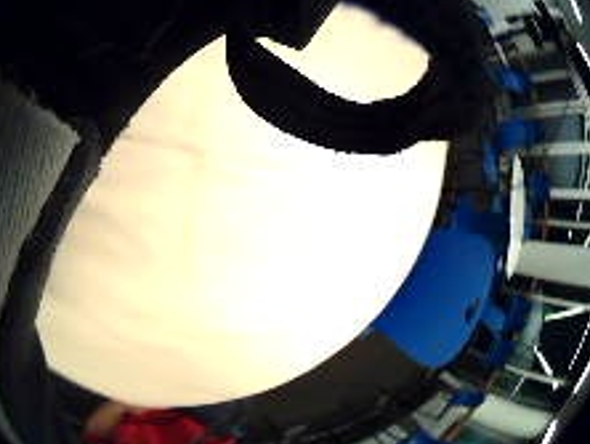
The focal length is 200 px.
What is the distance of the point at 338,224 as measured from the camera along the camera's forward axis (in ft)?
0.890

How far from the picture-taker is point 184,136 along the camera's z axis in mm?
178

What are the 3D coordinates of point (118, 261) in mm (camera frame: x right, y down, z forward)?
(-185, 43, 161)

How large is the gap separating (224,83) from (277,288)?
0.250 metres

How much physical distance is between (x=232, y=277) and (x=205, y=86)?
218 mm

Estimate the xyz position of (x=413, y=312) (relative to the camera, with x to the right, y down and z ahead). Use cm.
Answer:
(38.6, 28.8, 56.4)

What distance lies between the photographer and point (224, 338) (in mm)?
220

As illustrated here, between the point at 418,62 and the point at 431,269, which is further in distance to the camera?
the point at 431,269

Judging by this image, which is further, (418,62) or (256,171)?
(418,62)

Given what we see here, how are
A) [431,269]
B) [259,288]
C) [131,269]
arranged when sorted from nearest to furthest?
[131,269], [259,288], [431,269]

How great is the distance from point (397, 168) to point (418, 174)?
0.069 meters

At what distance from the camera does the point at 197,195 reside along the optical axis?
193mm

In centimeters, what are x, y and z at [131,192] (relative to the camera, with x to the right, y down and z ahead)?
(-16.4, -3.0, 16.2)

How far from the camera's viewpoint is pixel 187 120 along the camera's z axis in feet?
0.577

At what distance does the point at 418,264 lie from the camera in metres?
0.639

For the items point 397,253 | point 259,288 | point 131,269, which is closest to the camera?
point 131,269

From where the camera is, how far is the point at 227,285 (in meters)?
0.217

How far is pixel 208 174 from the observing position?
0.195m

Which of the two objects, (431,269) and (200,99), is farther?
(431,269)

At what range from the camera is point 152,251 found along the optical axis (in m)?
0.177

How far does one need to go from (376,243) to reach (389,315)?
1.448ft

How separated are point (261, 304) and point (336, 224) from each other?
142mm

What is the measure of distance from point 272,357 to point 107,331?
0.723ft
